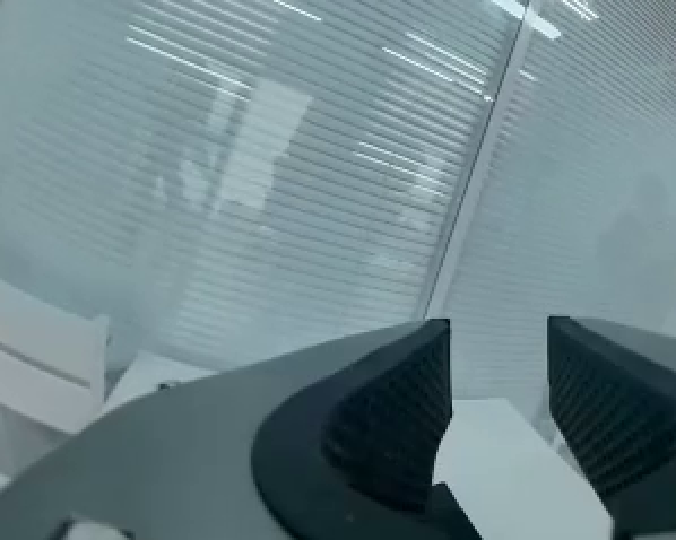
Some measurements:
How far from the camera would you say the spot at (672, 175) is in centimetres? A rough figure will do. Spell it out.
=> seventy-one centimetres
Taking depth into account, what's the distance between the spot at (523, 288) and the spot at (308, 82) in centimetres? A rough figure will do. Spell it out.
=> sixty-seven centimetres
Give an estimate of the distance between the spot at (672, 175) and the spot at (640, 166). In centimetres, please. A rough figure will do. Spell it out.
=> eighteen centimetres
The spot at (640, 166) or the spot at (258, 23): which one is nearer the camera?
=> the spot at (258, 23)
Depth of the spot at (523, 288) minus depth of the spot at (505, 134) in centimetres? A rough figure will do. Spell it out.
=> twelve centimetres
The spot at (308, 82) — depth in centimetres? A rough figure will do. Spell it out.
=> sixty centimetres
